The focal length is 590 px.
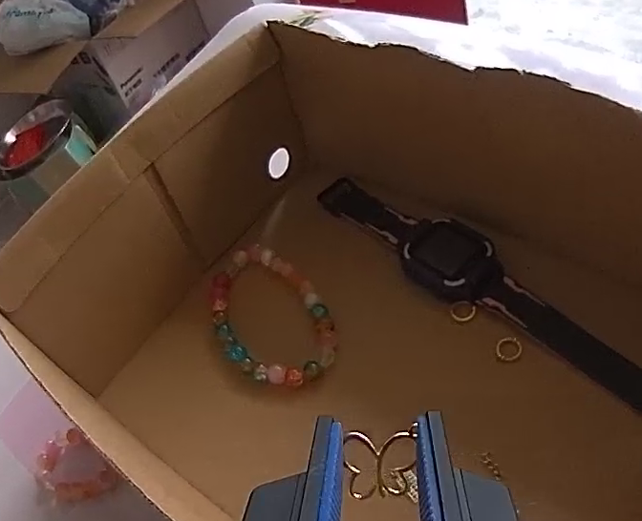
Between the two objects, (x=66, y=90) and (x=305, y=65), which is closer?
(x=305, y=65)

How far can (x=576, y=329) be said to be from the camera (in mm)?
240

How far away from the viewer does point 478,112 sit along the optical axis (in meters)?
0.239

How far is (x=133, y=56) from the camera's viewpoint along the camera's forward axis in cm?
104.2

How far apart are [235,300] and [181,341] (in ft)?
0.117

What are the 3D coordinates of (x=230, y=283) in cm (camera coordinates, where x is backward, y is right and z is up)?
(-31.0, -4.8, -1.2)

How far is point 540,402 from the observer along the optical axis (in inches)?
9.11

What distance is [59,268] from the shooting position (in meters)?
0.245

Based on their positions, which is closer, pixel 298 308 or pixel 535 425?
pixel 535 425

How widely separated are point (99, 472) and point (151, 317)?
8.5 cm

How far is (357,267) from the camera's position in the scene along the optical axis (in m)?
0.298

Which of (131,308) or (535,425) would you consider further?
(131,308)

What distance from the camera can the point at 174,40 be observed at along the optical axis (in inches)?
44.13

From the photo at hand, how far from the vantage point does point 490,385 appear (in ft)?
0.797

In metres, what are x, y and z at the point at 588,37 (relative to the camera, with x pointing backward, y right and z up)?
(-1.175, 0.596, 0.521)

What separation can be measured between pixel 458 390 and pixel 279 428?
0.081m

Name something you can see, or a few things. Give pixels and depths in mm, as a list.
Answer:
- box (565, 144): 221 mm

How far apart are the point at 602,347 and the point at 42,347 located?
0.252 meters
